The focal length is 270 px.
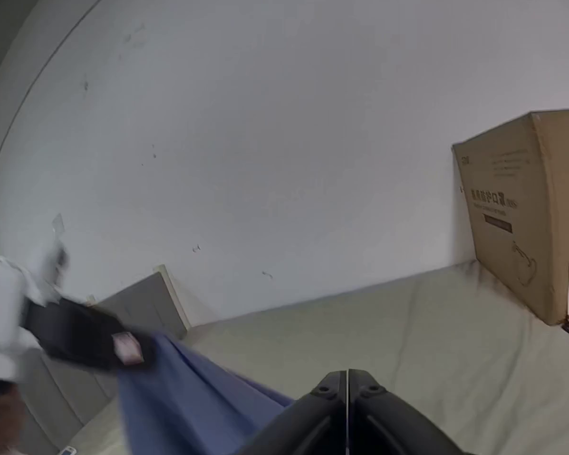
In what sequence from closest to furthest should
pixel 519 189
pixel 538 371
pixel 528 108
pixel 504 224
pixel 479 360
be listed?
1. pixel 538 371
2. pixel 479 360
3. pixel 519 189
4. pixel 504 224
5. pixel 528 108

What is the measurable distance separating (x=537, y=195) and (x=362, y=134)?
0.737 meters

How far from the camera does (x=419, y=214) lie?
100.6cm

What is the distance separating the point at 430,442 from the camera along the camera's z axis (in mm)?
47

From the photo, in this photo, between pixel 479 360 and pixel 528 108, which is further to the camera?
pixel 528 108

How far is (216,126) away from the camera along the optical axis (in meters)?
1.223

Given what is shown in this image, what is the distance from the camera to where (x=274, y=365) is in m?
0.725

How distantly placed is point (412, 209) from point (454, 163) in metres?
0.267

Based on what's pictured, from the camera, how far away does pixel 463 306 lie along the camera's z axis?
0.641 meters

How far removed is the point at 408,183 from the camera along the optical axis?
100.6cm

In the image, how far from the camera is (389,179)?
3.371 ft

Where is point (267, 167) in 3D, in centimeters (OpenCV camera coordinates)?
(-7.8, -26.3, 117.5)

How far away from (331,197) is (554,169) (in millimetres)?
834

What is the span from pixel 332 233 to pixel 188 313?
929 mm

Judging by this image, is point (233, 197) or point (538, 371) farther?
point (233, 197)

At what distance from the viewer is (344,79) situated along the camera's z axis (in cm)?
102.3

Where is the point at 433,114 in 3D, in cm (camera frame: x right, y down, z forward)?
(57.7, -48.3, 93.0)

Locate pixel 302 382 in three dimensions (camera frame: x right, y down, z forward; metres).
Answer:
(0.030, 0.381, 0.595)

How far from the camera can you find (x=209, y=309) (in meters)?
1.388

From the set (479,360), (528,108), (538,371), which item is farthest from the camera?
(528,108)

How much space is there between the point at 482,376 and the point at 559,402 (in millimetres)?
170

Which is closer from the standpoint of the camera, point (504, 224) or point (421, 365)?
point (421, 365)

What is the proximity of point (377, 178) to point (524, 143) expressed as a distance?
64.8cm
